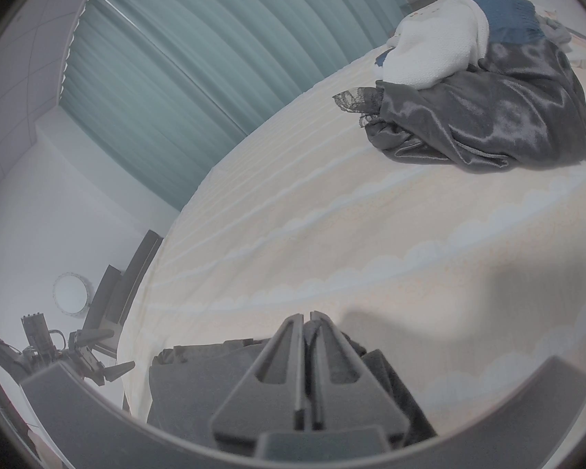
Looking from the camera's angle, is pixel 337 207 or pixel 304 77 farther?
pixel 304 77

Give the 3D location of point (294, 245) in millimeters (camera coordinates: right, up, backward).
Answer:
(2, -11, -177)

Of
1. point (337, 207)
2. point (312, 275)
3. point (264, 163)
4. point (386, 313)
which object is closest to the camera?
point (386, 313)

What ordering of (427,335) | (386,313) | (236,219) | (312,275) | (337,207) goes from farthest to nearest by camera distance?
1. (236,219)
2. (337,207)
3. (312,275)
4. (386,313)
5. (427,335)

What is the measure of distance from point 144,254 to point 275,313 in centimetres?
249.9

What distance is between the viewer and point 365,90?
14.1 cm

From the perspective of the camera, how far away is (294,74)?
38.54 inches

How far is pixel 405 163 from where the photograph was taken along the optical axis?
0.137 metres

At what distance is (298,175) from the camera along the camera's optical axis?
0.842 feet

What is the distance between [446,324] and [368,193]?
0.118 metres

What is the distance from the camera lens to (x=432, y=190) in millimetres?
108

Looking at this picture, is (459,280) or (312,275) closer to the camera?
(459,280)

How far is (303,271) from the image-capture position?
15.2 centimetres

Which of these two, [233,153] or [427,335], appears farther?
[233,153]

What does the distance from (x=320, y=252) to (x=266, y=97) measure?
1.459m

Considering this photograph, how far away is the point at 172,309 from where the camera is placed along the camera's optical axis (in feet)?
1.019

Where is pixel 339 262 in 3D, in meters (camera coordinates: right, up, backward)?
(0.036, -0.021, -0.133)

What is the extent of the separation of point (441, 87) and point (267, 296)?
0.838ft

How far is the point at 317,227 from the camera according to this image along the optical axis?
0.169 meters

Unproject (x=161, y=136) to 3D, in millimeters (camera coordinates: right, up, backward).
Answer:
(-1343, 956, -1403)

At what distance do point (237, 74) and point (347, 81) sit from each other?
3.497ft

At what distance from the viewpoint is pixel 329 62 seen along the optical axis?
880 mm
